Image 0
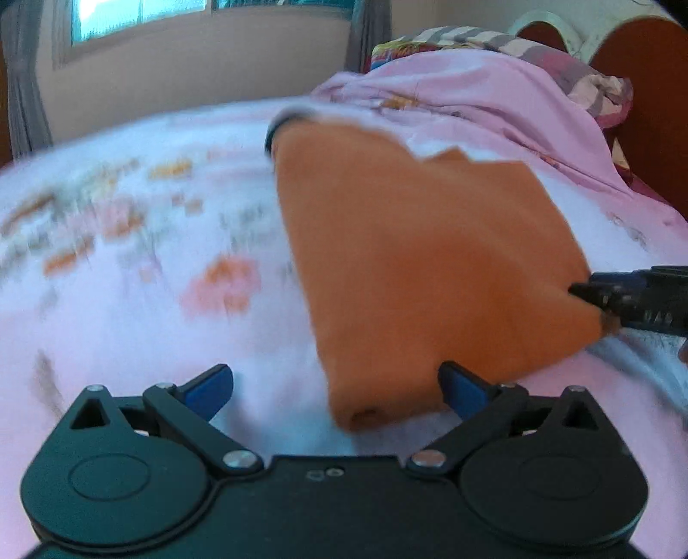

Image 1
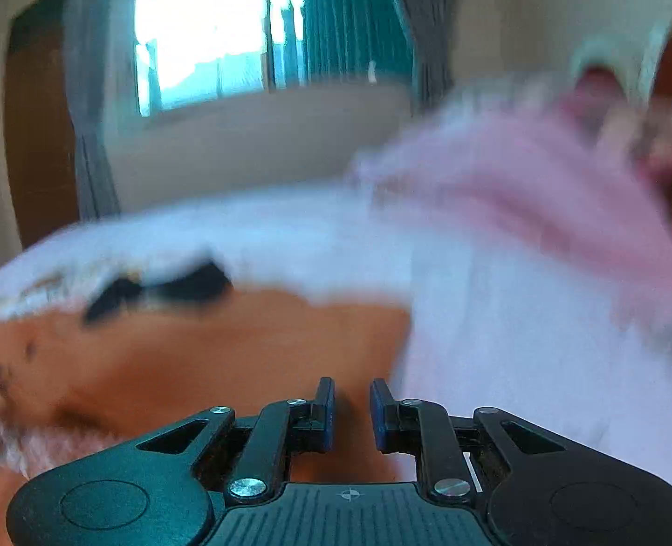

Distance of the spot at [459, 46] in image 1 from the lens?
139.5 cm
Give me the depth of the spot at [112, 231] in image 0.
24.0 cm
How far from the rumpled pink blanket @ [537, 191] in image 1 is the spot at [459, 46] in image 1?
146.2 cm
